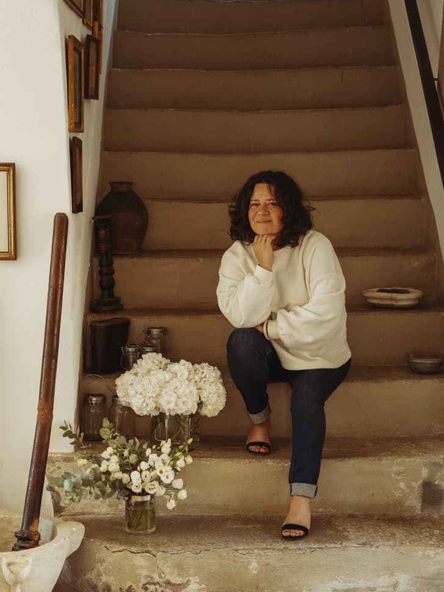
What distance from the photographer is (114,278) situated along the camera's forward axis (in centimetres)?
401

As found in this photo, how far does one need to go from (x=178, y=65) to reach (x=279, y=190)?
6.05ft

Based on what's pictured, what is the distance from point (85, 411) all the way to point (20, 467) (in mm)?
316

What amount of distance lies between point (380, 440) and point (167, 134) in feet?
6.02

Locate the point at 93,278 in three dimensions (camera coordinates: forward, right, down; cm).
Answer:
(401, -53, -7)

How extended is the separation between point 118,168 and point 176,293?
0.74 metres

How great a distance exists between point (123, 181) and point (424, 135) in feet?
4.37

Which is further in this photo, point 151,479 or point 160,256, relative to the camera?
point 160,256

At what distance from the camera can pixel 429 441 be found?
3.60m

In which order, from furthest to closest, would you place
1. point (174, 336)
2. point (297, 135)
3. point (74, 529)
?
point (297, 135), point (174, 336), point (74, 529)

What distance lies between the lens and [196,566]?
3154 millimetres

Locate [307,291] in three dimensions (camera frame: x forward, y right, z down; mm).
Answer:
(3452, 306, -18)

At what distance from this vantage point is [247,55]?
16.5 ft

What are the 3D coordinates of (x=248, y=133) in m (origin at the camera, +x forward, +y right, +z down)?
(4.59, 0.13, -0.78)

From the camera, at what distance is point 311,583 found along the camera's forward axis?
3174 mm

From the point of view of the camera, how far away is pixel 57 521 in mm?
3276

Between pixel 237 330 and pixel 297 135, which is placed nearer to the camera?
pixel 237 330

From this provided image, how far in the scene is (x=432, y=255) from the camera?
4111 mm

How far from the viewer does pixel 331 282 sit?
337cm

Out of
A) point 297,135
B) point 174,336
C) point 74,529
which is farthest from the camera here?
point 297,135

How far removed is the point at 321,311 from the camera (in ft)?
11.0

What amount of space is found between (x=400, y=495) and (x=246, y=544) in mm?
611

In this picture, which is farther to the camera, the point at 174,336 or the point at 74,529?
the point at 174,336
